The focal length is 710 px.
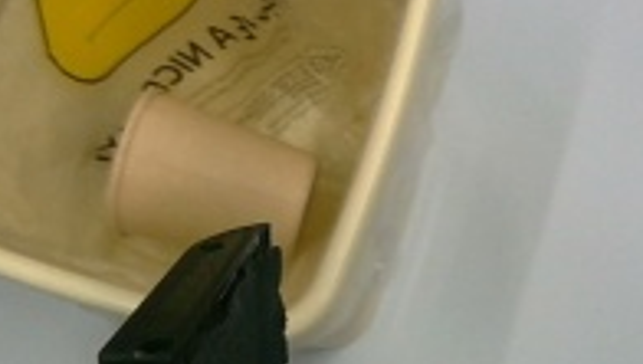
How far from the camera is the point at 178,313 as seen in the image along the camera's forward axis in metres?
0.081

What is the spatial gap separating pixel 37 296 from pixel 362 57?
220mm

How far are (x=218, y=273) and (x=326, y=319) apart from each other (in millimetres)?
139

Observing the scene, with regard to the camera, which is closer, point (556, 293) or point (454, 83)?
point (556, 293)

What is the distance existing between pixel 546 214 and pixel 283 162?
137 mm

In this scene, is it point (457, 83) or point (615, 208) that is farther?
point (457, 83)

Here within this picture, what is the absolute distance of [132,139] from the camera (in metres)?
0.321

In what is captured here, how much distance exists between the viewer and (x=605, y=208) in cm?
35.3

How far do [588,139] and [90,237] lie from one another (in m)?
0.255

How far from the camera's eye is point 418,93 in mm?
244

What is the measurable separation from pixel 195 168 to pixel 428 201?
122 mm

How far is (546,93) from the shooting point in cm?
37.6

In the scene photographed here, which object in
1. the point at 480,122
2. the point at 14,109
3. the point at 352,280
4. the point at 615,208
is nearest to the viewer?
the point at 352,280

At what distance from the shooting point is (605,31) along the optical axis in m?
0.379

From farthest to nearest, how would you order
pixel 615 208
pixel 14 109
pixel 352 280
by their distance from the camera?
pixel 615 208, pixel 14 109, pixel 352 280

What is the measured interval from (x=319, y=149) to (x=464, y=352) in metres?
0.130

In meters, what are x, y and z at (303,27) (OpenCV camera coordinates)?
(-0.007, -0.071, 0.345)

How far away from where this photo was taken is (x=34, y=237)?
1.051ft

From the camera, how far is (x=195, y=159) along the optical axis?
0.324m

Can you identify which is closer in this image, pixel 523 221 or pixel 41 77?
pixel 41 77

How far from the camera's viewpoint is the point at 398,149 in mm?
240

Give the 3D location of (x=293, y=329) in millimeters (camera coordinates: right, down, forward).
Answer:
(-8, 46, 221)

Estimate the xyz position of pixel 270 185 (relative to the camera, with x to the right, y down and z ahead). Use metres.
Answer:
(-0.022, 0.002, 0.327)
